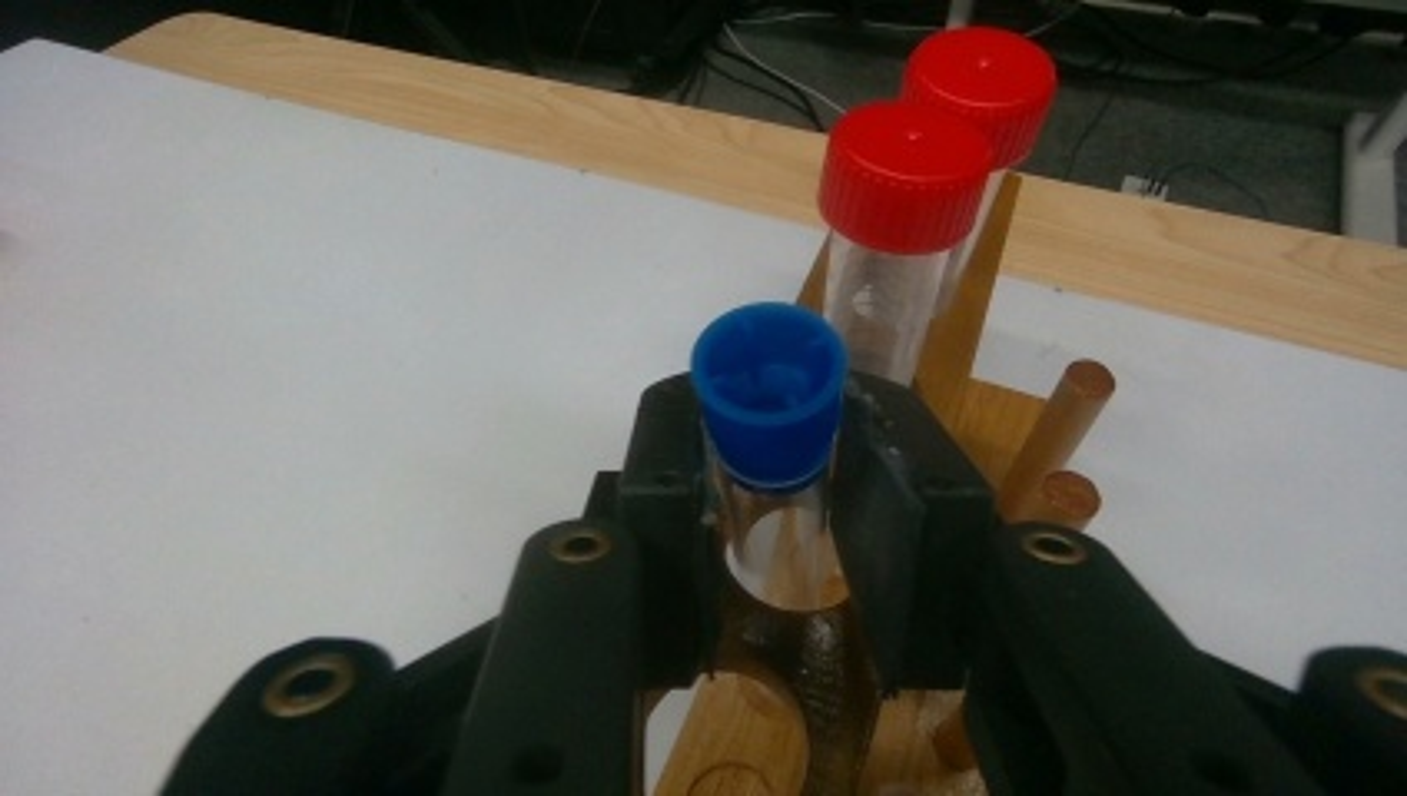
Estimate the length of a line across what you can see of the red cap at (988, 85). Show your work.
True size ≈ 2.0 cm
Edge pixels: (927, 39), (1039, 123)
Size in the image = √((1039 - 927)² + (123 - 39)²) = 140 px
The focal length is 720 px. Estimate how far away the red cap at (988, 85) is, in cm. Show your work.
Distance from the camera = focal length · true size / size in the image = 720 · 2.0 / 140 = 10.3 cm
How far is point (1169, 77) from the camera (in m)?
1.509
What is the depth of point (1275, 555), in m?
0.191
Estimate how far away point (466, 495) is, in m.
0.217
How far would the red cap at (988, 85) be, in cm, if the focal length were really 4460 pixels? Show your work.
Distance from the camera = focal length · true size / size in the image = 4460 · 2.0 / 140 = 63.7 cm
